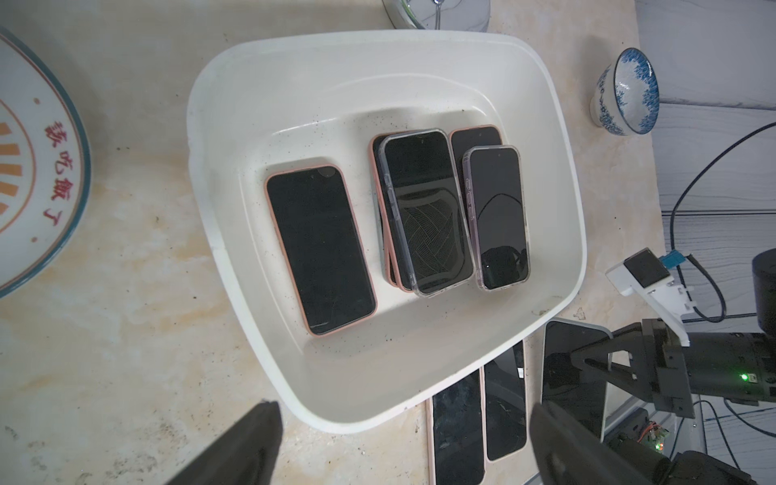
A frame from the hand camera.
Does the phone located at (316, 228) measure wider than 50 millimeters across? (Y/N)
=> Y
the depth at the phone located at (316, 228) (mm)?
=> Roughly 257 millimeters
